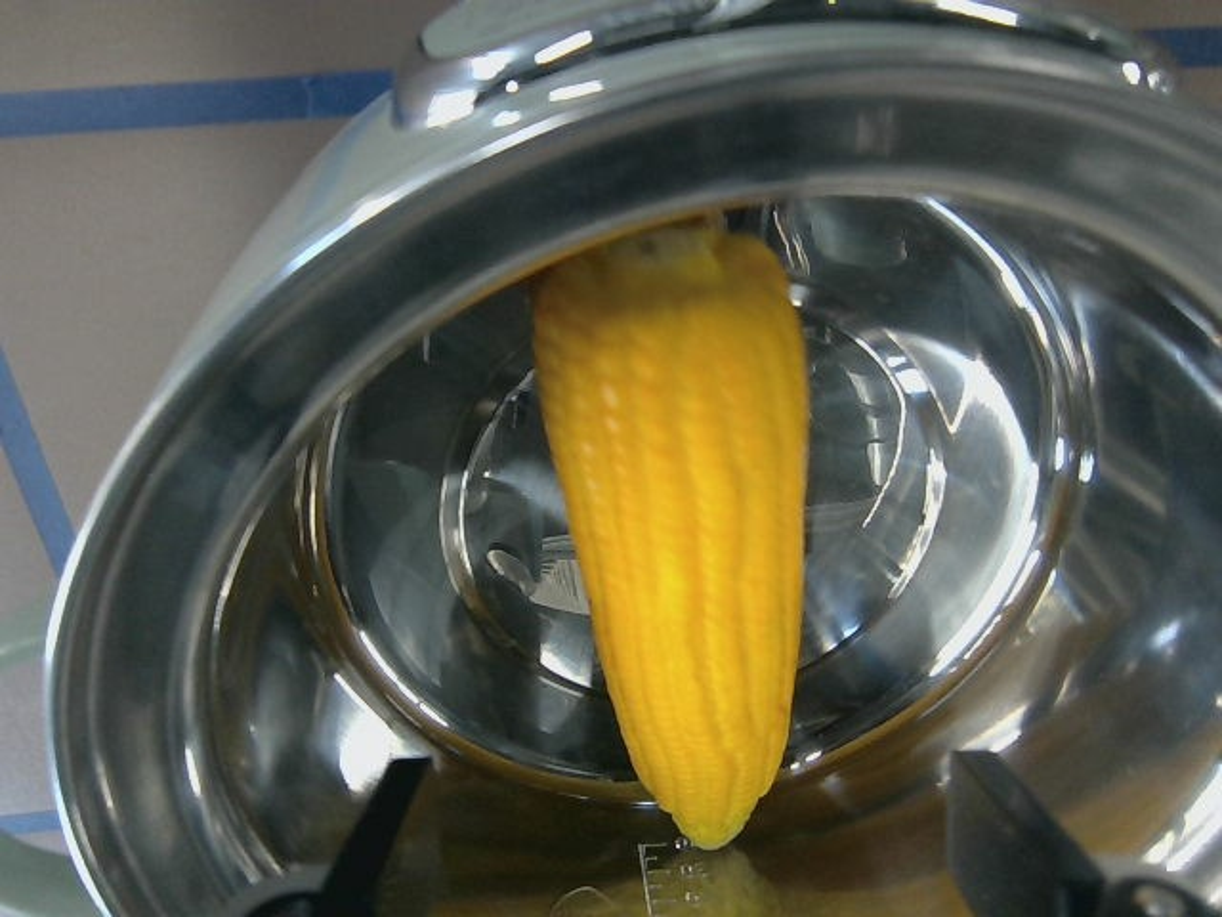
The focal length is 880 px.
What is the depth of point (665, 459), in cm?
15.8
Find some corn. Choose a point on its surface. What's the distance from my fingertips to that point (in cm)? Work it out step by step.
Where the fingertips would meet: at (684, 778), depth ~ 16.0 cm
Corn: at (669, 333), depth ~ 14.9 cm
Ahead = object depth - fingertip depth = 14.9 - 16.0 = -1.1 cm
Right of the fingertips ~ -0.3 cm
Down from the fingertips ~ -7.9 cm
Total distance = sqrt(ahead**2 + right**2 + down**2) = sqrt((-1.1)**2 + (-0.3)**2 + (-7.9)**2) = 8.0 cm
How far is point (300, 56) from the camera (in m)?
0.210
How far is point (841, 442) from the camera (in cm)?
23.9
